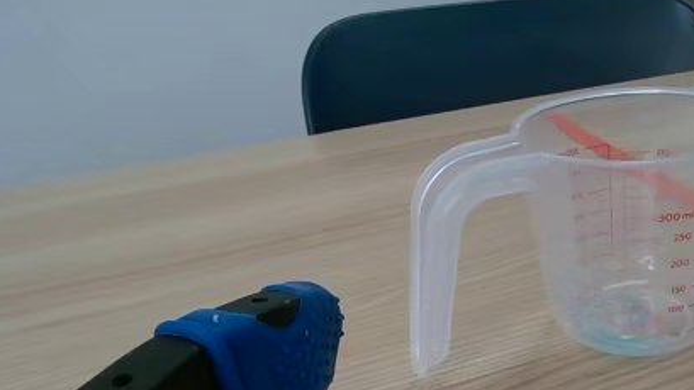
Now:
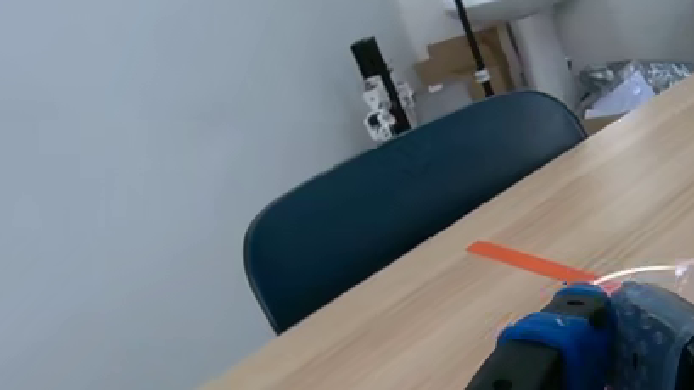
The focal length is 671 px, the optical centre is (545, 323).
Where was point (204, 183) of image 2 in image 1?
hidden
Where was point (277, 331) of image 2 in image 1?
[312, 141]
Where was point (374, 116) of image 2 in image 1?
hidden
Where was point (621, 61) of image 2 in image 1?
out of view
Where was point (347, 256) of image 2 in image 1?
[413, 95]
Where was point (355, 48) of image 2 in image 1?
out of view
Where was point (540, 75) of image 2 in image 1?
out of view
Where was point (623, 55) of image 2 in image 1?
out of view
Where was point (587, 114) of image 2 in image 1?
out of view
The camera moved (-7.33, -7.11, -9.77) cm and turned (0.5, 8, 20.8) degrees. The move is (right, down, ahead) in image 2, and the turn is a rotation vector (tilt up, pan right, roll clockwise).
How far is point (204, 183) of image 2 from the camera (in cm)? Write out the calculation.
In image 1: hidden, so can't triangulate
Depth by eye ≈ 158.9 cm
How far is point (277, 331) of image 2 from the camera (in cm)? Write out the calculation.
In image 1: (312, 141)
Lens distortion: small
Without the rotation = (312, 141) rotated by (-0.5, -8, -20.8) degrees = (150, 253)
Parallax in x = 150 - 277 = -127 px
Pixels from centre = 150 - 545 = -395 px
Depth = (focal length * move right - pixels from centre * move ahead) / parallax = (671 * (-7.33) - (-395) * (-9.77)) / (-127) = (-4918.43 - 3859.15) / (-127) = -8777.58 / (-127) = 69.1 cm
